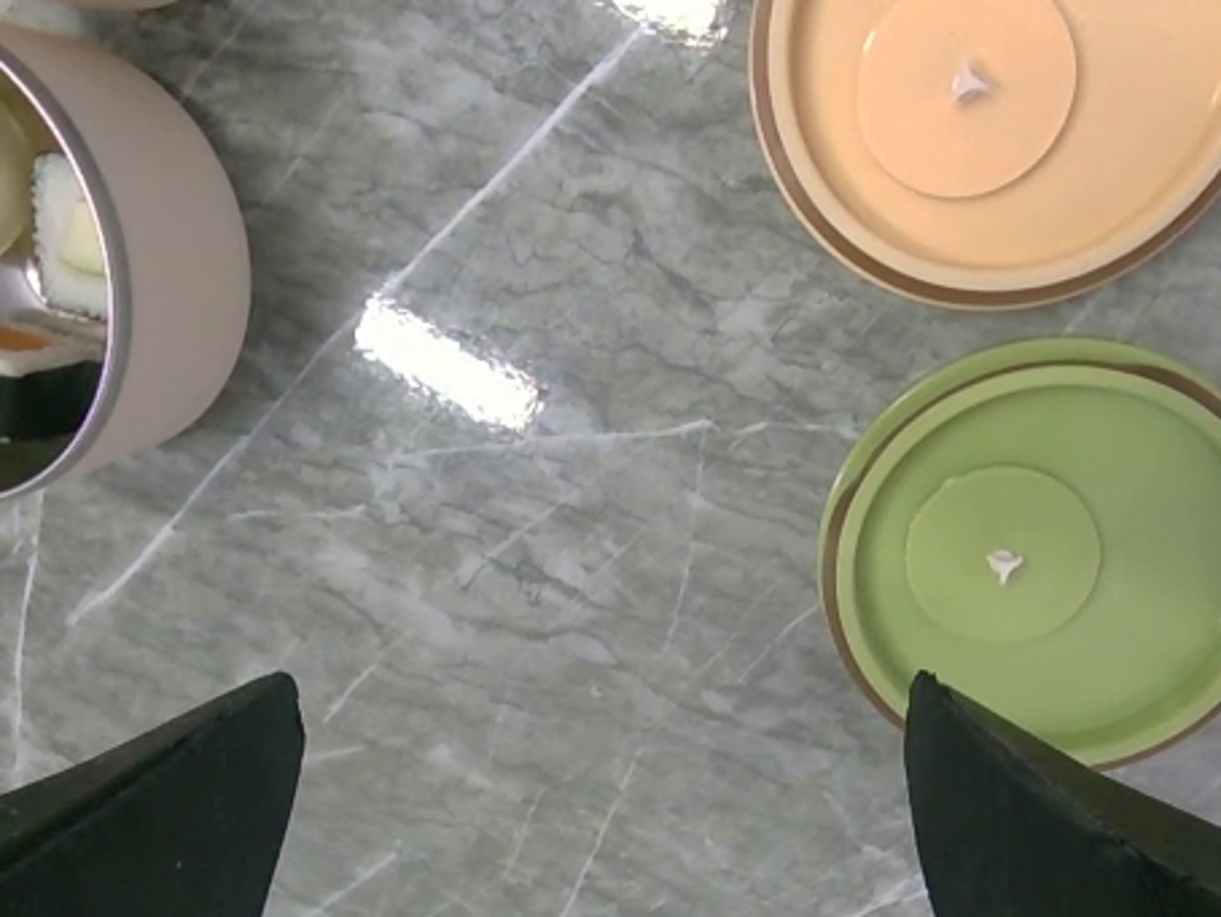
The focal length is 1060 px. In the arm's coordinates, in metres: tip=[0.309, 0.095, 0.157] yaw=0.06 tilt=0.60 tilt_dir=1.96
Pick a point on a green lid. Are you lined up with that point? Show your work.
Green lid: pixel (1058, 525)
Where the gripper would land if it went straight down: (738, 475)
Offset right in the picture ~ 0.081 m
Offset up in the picture ~ -0.006 m
Picture right, in the arm's axes = (cos(yaw), sin(yaw)) = (cos(0.06), sin(0.06)) = (0.998, 0.060)
Picture up, in the arm's axes = (-sin(yaw), cos(yaw)) = (-0.060, 0.998)
Move = offset right * picture right + offset up * picture up = 0.081 * (0.998, 0.060) + (-0.006) * (-0.060, 0.998) = (0.081, -0.001) m
New position = tip + move = (0.309, 0.095) + (0.081, -0.001) = (0.390, 0.094) m
Length of the move = sqrt(0.081**2 + (-0.001)**2) = 0.081 m
Lined up (within 0.02 m)? 0.081 >= 0.02, so no
